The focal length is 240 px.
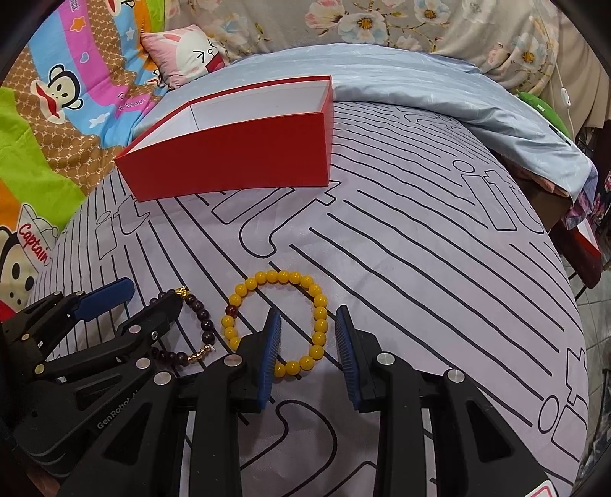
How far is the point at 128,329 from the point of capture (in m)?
0.088

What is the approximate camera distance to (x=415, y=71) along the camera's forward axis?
1.468 ft

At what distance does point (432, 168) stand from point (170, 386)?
25.3 centimetres

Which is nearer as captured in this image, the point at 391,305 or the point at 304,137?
the point at 391,305

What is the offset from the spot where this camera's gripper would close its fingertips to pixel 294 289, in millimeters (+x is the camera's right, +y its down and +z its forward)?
(-9, -17, 12)

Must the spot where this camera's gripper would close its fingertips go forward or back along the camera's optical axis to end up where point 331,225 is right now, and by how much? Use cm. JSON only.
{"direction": "forward", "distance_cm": 3.8}

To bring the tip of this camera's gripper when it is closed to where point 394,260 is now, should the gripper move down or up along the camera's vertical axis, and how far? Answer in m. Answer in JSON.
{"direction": "up", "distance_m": 0.034}

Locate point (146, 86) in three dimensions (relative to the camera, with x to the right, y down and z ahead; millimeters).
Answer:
(-549, -581, 502)

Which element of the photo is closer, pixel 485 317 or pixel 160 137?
pixel 485 317

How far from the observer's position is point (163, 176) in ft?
0.642

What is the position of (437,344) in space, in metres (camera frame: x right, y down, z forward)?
(0.071, 0.047, 0.108)

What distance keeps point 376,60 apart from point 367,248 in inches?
31.27

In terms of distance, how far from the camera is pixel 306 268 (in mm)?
149

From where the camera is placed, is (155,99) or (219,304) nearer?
(219,304)

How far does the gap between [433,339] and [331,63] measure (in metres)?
0.718

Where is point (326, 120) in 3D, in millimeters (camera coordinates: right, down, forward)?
(15, -104, 159)

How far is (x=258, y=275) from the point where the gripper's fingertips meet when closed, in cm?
4.3

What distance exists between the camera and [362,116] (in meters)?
0.286

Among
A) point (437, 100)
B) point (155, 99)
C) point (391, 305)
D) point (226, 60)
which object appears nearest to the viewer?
point (391, 305)

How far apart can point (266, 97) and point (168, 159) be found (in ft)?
0.613

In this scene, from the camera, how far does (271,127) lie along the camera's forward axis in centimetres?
15.3

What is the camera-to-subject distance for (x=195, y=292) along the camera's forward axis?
0.148 metres

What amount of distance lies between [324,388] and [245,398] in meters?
0.055

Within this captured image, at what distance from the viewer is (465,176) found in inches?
7.40

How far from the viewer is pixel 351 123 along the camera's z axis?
0.897 feet

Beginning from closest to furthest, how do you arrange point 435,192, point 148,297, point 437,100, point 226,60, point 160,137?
point 148,297
point 435,192
point 160,137
point 437,100
point 226,60

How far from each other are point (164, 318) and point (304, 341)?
3.16 inches
